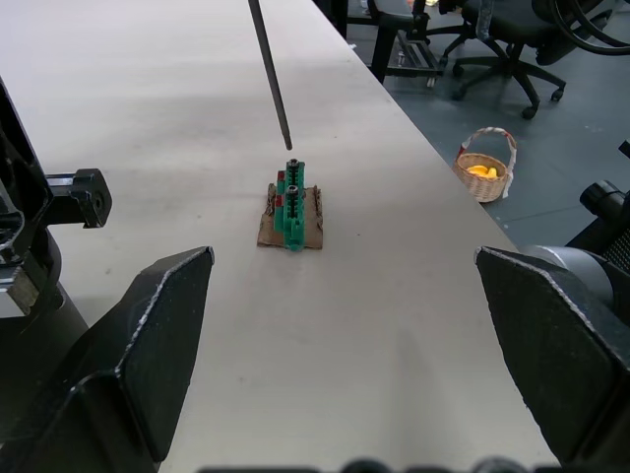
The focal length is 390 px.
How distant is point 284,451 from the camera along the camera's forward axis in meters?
0.10

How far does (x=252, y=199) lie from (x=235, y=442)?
0.354ft

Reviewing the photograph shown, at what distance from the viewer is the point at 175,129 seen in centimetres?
22.9

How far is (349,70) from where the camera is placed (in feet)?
1.01

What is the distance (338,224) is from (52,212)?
109 mm

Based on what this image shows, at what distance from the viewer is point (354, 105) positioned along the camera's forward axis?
261 mm

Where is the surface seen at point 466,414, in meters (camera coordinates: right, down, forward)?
(0.045, 0.053, 0.113)

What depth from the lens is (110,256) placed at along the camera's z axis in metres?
0.15

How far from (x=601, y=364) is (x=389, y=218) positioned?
0.395ft

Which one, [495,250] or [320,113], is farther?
[320,113]

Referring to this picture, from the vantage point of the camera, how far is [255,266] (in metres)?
0.15

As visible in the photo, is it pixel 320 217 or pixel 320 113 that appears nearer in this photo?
pixel 320 217

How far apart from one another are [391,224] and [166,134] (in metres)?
0.14

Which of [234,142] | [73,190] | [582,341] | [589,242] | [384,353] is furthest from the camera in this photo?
[589,242]

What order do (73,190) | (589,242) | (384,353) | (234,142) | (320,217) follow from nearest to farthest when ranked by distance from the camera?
(73,190), (384,353), (320,217), (234,142), (589,242)

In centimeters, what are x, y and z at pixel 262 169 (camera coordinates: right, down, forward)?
(-2.7, -3.3, 20.1)

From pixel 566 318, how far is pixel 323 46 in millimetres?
335

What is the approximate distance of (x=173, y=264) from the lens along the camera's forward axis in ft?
0.27

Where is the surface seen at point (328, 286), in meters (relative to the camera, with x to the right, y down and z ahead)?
(0.005, 0.020, 0.147)

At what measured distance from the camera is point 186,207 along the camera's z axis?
7.03 inches

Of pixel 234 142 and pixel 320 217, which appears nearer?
pixel 320 217

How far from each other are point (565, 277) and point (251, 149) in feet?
0.57

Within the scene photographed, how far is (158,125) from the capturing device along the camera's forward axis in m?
0.23
